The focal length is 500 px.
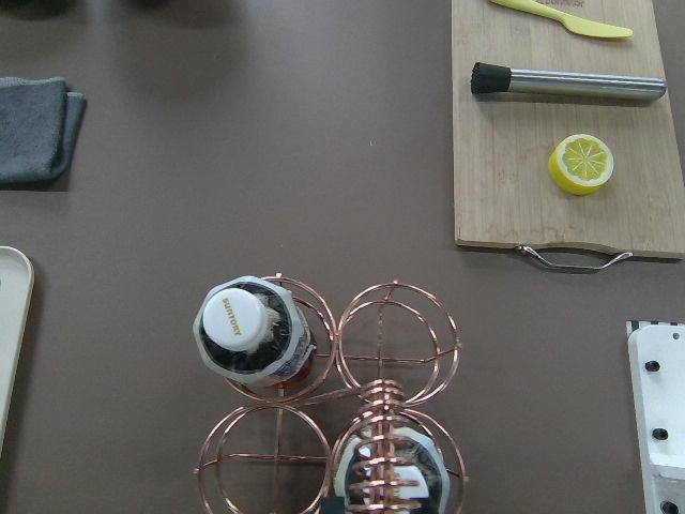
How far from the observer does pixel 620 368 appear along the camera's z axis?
0.474m

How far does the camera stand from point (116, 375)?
462 millimetres

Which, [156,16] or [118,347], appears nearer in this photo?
[118,347]

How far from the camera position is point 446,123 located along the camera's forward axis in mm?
553

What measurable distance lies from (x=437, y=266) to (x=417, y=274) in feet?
0.072

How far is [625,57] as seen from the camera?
0.581 meters

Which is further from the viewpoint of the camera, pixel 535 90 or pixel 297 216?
pixel 535 90

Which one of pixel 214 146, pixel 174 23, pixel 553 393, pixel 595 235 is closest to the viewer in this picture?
pixel 553 393

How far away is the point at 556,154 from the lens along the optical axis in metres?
0.511

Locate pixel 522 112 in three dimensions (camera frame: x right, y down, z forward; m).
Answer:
(0.200, -0.163, 0.552)

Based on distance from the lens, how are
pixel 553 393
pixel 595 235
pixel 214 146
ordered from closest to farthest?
pixel 553 393 < pixel 595 235 < pixel 214 146

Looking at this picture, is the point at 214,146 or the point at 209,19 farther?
the point at 209,19

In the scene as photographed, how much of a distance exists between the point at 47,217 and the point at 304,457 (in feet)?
1.155

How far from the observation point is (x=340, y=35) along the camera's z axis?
0.588 metres

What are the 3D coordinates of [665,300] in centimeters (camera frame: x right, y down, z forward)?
(32.2, 4.0, 49.5)

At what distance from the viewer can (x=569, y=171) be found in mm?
503

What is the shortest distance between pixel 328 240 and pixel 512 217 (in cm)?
18.9

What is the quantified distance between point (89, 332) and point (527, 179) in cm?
46.4

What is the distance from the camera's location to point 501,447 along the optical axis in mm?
451

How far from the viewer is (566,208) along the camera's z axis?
512 mm

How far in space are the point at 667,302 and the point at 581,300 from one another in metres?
0.086

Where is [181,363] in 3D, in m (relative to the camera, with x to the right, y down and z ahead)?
(-0.152, 0.097, 0.467)

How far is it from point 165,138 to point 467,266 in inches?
13.71
